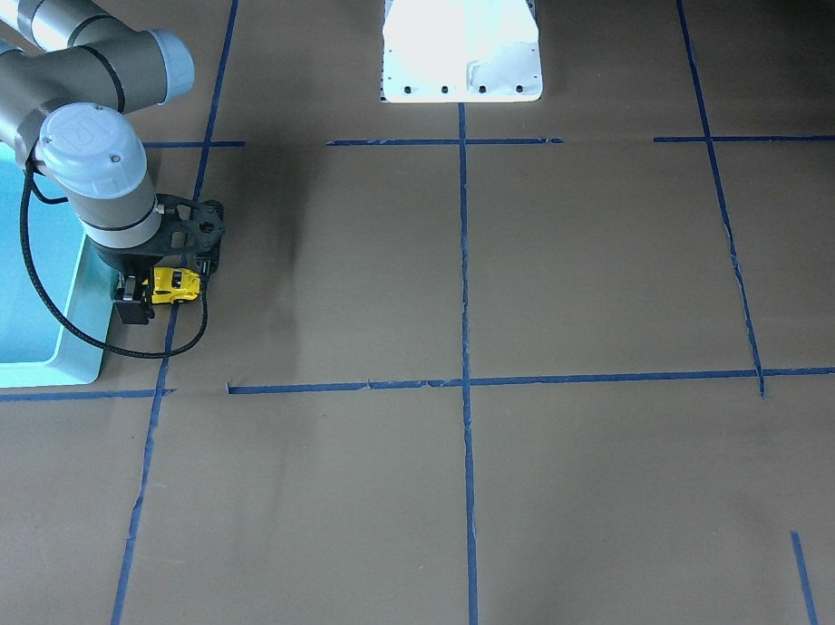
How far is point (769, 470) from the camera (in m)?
0.81
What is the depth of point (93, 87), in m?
0.62
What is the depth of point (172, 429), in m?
0.79
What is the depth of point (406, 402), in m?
0.82
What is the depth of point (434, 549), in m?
0.75
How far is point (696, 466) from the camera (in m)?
0.80
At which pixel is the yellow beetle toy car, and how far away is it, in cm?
(171, 284), 84.0 cm
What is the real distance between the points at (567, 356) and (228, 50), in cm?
77.0
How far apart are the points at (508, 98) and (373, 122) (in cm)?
22.3
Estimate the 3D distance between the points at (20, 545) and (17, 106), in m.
0.51
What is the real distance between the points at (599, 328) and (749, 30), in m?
0.66
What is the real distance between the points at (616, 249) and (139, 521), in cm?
71.5
